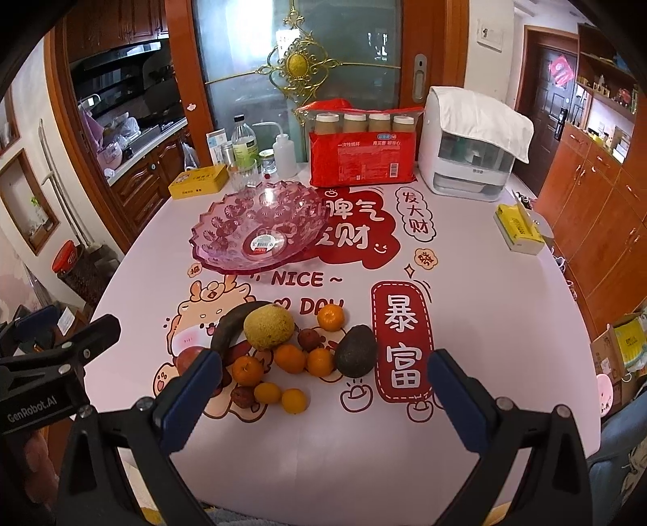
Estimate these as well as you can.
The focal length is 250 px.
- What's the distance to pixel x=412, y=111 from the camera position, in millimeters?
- Around 507 millimeters
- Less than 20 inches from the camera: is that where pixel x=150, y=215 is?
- No
